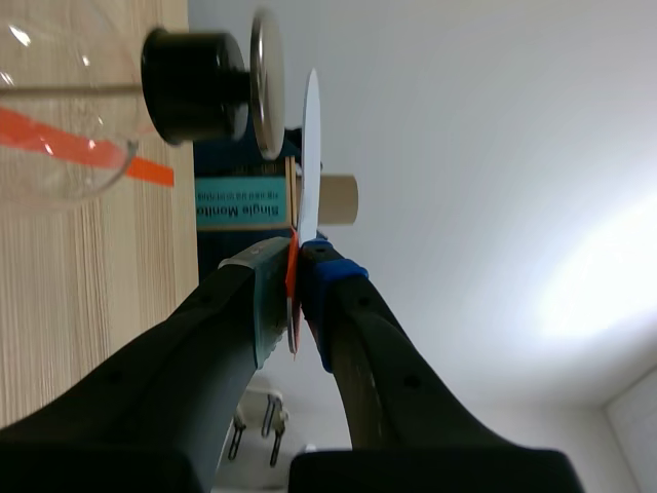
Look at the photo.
In camera coordinates, point (517, 210) has a depth of 123 centimetres.
In this photo, of point (589, 183) and the pale wall near (575, 289), the more distant one is the pale wall near (575, 289).
Out of point (308, 406) and point (596, 201), the one further from the camera is point (308, 406).
The straight-line distance between the pale wall near (575, 289) and point (308, 406) is 159 centimetres.
Straight-line distance, point (614, 404) to point (264, 408): 194 centimetres.
The camera sees point (264, 408) at a depth of 214 centimetres.
